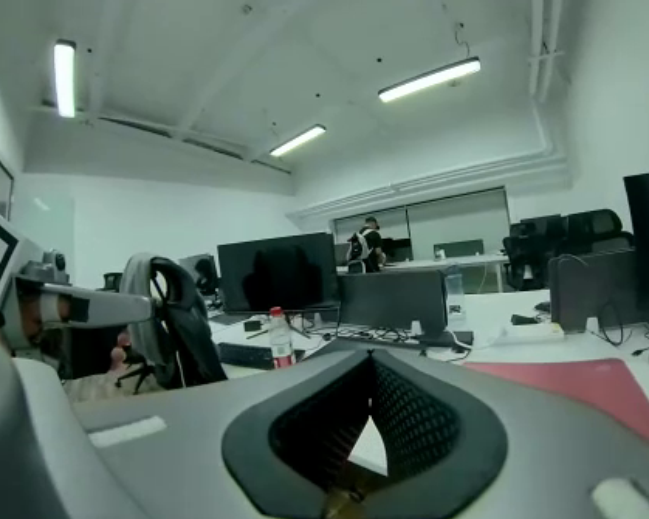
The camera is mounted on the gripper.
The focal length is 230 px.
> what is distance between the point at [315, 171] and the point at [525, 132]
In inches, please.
165.0 in
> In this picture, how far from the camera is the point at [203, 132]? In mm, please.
3831 mm
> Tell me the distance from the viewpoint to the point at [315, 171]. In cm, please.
508.4 cm
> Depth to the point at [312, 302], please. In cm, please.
106.7 cm
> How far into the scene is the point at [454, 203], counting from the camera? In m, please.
3.496 m
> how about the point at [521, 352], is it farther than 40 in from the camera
no
